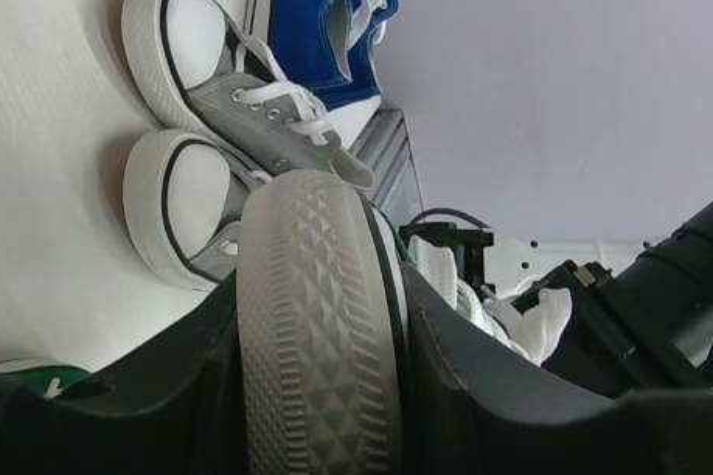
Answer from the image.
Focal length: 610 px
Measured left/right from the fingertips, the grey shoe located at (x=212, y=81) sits 0.071 metres left.
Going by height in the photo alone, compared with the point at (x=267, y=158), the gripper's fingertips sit lower.
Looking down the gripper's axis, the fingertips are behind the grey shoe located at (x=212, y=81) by 0.206 metres.
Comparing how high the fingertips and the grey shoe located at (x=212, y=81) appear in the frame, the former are lower.
